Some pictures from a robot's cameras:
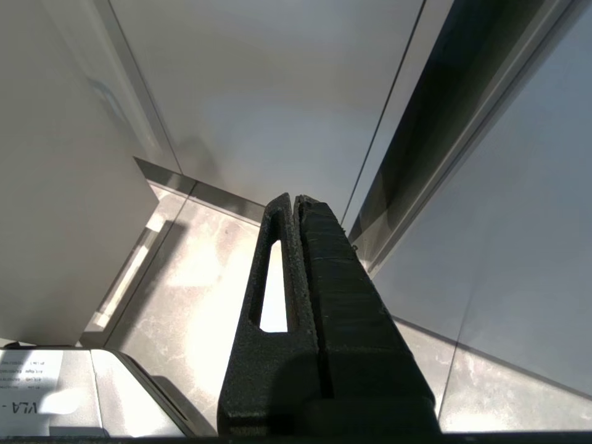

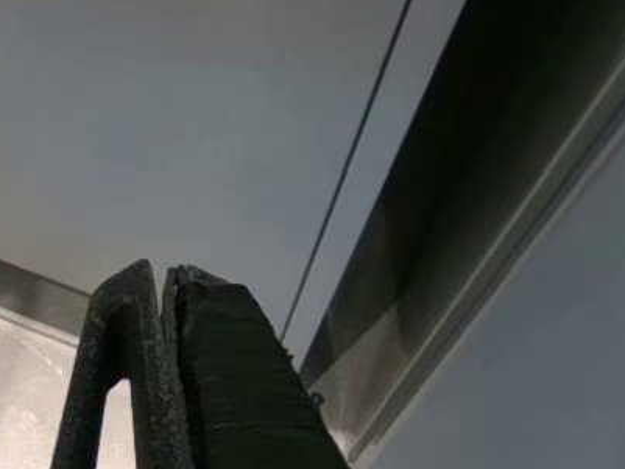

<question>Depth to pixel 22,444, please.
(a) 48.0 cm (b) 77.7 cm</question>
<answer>b</answer>
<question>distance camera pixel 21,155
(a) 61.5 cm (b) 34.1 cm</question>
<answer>a</answer>
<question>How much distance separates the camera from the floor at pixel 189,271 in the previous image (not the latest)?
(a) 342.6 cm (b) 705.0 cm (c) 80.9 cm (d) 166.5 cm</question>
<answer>c</answer>
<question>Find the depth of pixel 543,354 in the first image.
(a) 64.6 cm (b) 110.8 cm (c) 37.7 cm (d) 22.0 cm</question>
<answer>a</answer>
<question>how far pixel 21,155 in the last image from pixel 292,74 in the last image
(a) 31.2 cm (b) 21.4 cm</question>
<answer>b</answer>
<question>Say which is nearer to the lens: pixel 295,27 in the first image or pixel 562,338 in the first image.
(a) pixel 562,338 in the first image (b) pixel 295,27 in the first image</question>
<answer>b</answer>
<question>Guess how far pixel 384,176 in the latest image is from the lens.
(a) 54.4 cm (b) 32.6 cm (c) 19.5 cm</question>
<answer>a</answer>
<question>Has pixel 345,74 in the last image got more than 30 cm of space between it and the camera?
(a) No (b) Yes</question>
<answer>b</answer>
